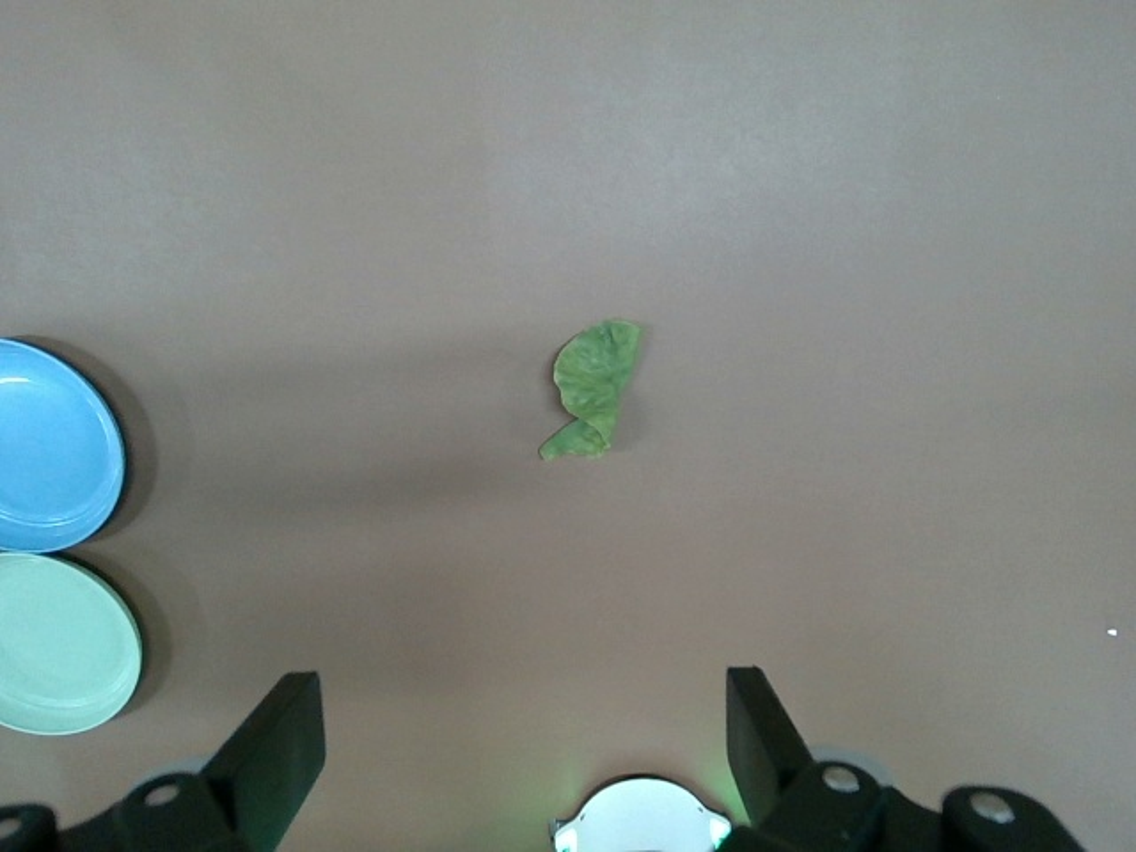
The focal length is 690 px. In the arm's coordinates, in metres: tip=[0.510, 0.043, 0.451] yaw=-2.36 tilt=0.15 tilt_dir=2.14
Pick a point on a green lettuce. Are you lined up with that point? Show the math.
Green lettuce: at (593, 368)
Where the gripper would land: (569, 364)
Gap right in the image ≈ 0.021 m
Gap up in the image ≈ -0.004 m
Image right, in the arm's axes = (cos(yaw), sin(yaw)) = (cos(-2.36), sin(-2.36)) = (-0.710, -0.704)
Image up, in the arm's axes = (-sin(yaw), cos(yaw)) = (0.704, -0.710)
Move = gap right × image right + gap up × image up = 0.021 × (-0.710, -0.704) + (-0.004) × (0.704, -0.710) = (-0.018, -0.012) m
Goal = tip + move = (0.510, 0.043) + (-0.018, -0.012) = (0.492, 0.031) m
Distance to move = √((-0.018)² + (-0.012)²) = 0.022 m
Lined up (within 0.02 m)? 0.022 ≥ 0.02, so no
